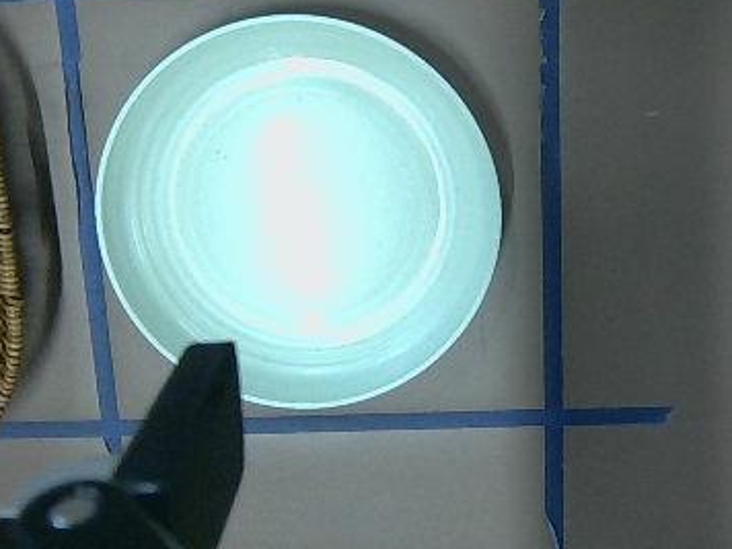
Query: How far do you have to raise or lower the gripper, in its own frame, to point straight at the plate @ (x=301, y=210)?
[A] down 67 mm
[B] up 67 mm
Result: A
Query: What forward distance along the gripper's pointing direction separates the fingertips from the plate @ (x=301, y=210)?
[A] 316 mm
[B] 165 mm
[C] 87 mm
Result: A
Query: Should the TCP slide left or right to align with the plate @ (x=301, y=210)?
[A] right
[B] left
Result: B
